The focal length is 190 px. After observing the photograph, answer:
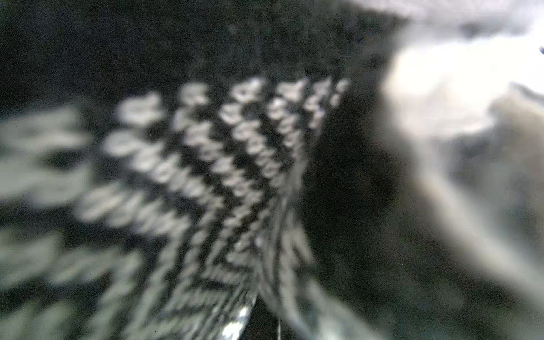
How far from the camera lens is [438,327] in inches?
1.90

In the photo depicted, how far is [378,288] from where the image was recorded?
0.182 feet

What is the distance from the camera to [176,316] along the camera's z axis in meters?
0.087

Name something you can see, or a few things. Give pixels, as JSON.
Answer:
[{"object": "scarf", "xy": [221, 165]}]

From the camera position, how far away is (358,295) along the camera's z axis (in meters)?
0.067

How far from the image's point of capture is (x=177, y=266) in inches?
2.96

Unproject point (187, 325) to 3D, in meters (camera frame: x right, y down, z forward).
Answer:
(-0.044, 0.076, 0.096)

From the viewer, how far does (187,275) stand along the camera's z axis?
82 mm

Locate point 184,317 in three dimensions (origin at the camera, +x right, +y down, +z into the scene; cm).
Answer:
(-4.4, 6.9, 9.2)

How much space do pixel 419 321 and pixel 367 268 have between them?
0.022 meters

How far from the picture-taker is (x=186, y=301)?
3.45 inches

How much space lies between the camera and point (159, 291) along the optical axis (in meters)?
0.074
